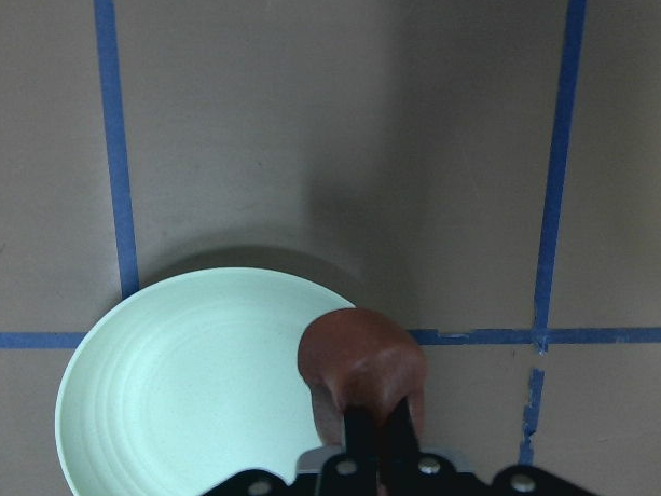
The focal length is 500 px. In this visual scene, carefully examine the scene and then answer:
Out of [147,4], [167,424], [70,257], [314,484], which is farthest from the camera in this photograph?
[167,424]

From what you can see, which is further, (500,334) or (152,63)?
(500,334)

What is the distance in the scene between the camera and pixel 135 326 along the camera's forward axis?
0.899 feet

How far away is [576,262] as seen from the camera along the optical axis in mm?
291

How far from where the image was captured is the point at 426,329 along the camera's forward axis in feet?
0.974

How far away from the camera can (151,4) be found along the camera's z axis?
0.248 m

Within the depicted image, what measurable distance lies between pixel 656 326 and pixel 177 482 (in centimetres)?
30.8

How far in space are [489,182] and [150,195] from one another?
18.6 cm

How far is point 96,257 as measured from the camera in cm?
27.7

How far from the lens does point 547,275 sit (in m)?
0.293

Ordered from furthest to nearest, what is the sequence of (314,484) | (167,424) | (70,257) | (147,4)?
(167,424)
(70,257)
(147,4)
(314,484)

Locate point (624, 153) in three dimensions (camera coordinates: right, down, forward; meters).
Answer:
(0.164, -0.053, 0.278)

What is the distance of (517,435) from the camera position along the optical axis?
317 millimetres

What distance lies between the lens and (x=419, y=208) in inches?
11.00

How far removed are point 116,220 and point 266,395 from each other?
0.430 feet

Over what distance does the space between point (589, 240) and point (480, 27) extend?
5.33 inches

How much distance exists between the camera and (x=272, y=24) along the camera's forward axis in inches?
9.96

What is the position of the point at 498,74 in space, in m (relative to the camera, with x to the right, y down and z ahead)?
(0.089, -0.092, 0.264)

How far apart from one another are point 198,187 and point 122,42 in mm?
80

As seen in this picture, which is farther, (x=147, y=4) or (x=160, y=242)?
(x=160, y=242)

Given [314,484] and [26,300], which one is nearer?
[314,484]

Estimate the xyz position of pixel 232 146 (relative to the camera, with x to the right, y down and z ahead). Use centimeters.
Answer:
(-5.2, -5.4, 26.6)

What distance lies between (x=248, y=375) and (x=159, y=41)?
0.615 feet
